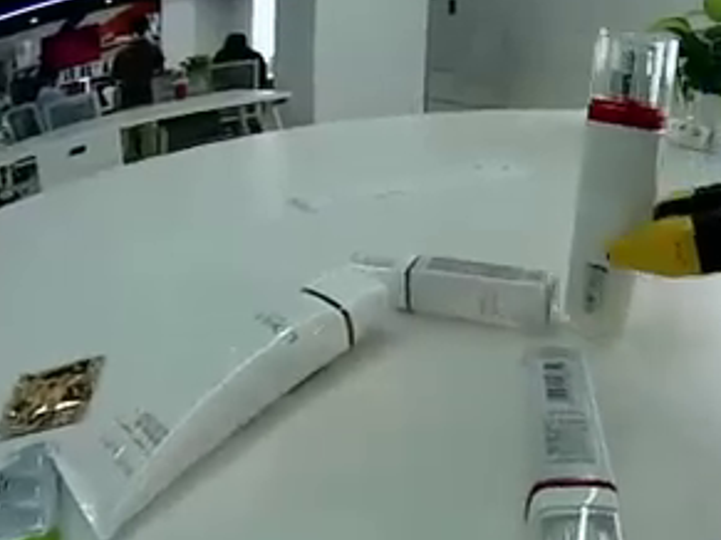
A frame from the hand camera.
Input: How much extra depth does the point at (147, 18) have over the point at (640, 392)?
Output: 4614 mm
Input: How much extra depth does the point at (452, 206) have over the point at (605, 380)?
Output: 266 mm
Input: How much extra depth does the point at (499, 80) have over the point at (291, 355)?
Output: 2816 mm
Input: Estimate the camera's range to the point at (323, 159).
Output: 734 mm
Input: Estimate the real-world distance between the point at (452, 206) and the point at (147, 18).
Output: 5664 mm
